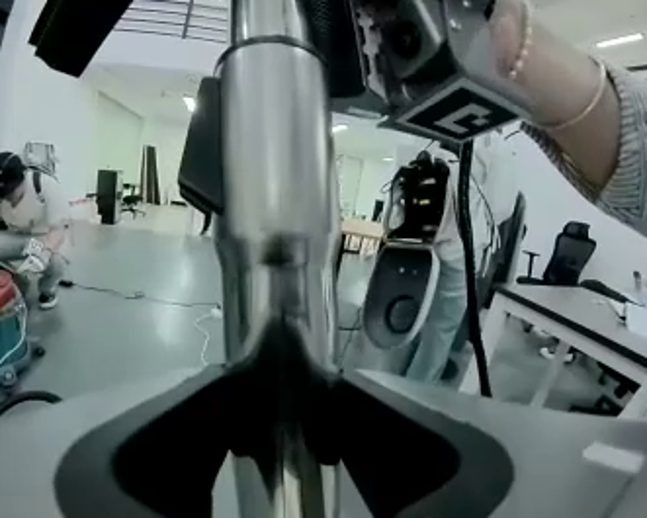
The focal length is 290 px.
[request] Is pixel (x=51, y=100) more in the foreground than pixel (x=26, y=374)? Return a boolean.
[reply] false
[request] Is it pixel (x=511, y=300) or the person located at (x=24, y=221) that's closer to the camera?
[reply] pixel (x=511, y=300)
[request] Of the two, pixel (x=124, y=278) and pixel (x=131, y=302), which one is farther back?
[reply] pixel (x=124, y=278)
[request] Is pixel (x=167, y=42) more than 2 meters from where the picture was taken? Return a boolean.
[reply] true
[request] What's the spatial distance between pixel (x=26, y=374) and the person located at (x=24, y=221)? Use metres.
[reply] roughly 0.89 meters
